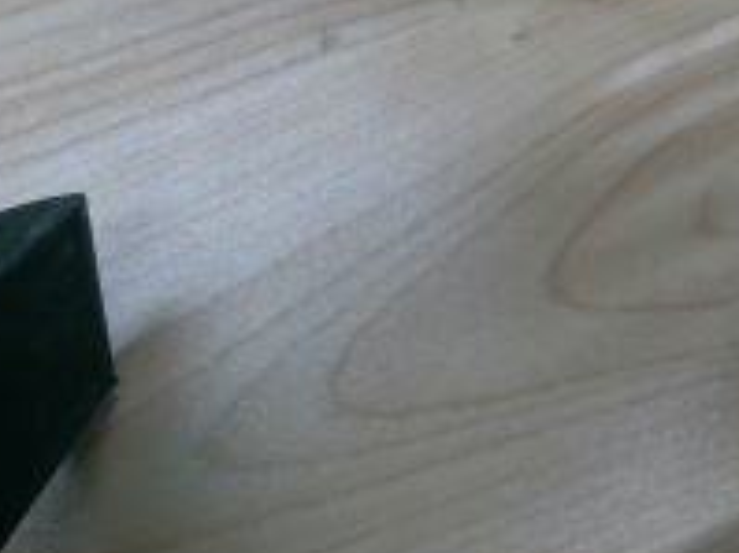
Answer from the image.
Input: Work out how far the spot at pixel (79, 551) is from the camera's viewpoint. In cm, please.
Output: 9.7 cm
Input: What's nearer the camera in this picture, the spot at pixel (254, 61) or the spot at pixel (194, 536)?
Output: The spot at pixel (194, 536)
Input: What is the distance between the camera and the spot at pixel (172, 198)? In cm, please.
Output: 11.1 cm
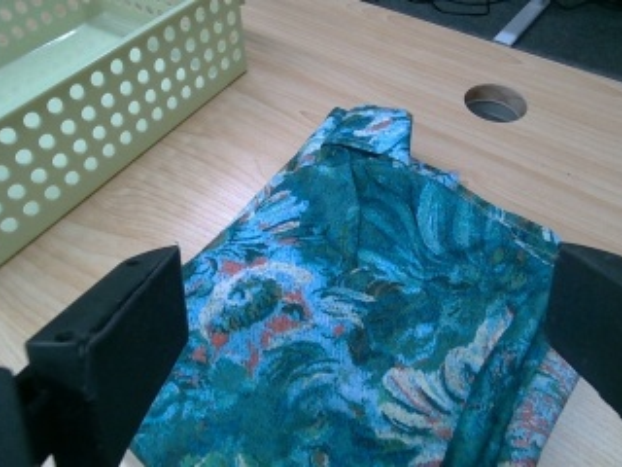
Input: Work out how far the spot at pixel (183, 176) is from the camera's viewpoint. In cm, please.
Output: 30.3 cm
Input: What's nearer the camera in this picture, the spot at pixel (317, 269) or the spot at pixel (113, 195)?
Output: The spot at pixel (317, 269)
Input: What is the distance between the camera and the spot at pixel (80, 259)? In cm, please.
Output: 26.5 cm
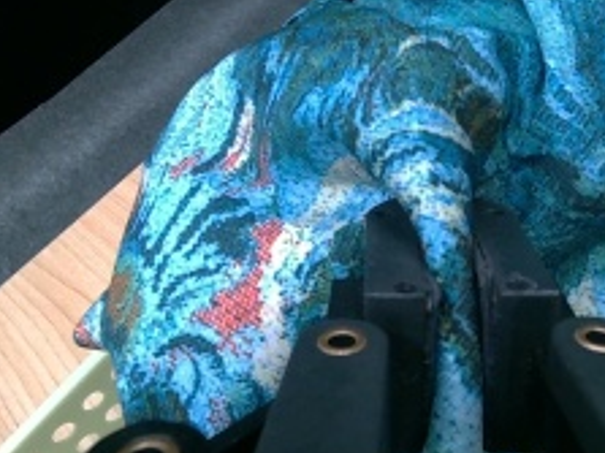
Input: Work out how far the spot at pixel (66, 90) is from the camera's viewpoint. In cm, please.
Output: 152.1 cm
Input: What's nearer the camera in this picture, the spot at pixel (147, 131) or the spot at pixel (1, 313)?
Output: The spot at pixel (1, 313)
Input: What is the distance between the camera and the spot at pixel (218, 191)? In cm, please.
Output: 12.2 cm
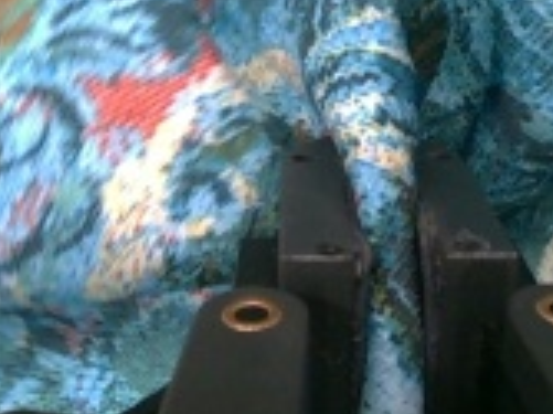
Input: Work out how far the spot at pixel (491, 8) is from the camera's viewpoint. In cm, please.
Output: 10.1 cm
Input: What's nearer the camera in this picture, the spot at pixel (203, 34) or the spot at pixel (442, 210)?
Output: The spot at pixel (442, 210)
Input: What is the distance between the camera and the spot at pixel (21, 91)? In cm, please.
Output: 12.1 cm
